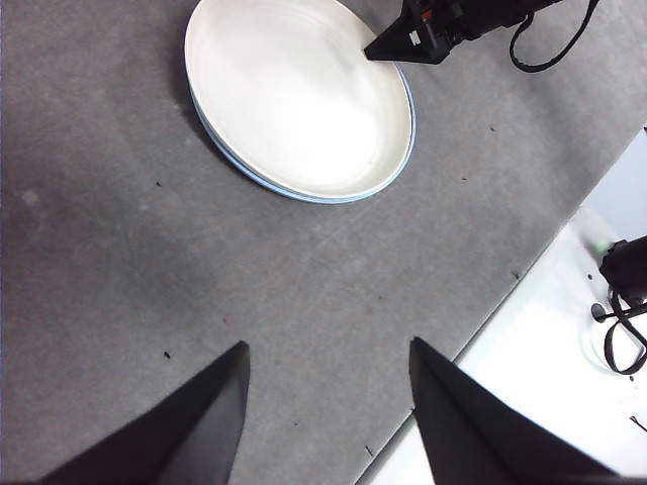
Guess how far the white plate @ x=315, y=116 is from the lens. Reply in plain English.
Close to 16.0 in.
Gripper vs the white plate in the camera picture: move up or move down to point straight at it? Reply in plain English.
It's up.
Should the jaws be shifted right to match up with the white plate? (Y/N)
N
